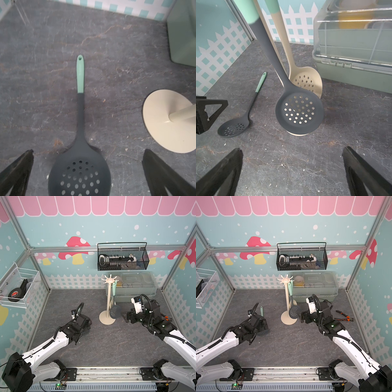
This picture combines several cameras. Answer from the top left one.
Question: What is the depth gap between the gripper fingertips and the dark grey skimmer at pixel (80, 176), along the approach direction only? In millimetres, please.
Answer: Looks like 55 millimetres.

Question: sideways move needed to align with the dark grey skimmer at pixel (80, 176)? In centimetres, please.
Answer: It's 1.3 centimetres to the left.

